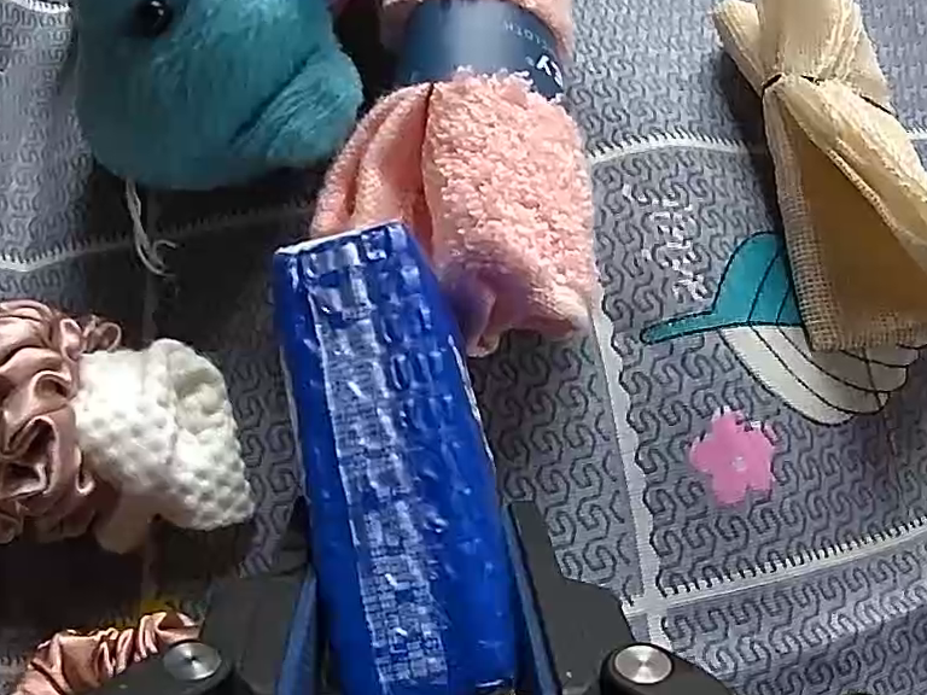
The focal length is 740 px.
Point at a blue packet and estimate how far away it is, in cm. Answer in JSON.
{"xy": [401, 461], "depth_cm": 10.3}
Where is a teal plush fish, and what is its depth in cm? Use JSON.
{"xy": [208, 42], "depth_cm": 14.1}
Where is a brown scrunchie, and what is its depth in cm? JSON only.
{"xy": [31, 448], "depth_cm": 12.4}
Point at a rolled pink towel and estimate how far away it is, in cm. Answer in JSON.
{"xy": [489, 111], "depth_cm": 14.6}
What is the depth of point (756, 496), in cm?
14.4
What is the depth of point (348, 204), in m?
0.15
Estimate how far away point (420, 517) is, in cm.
9.9
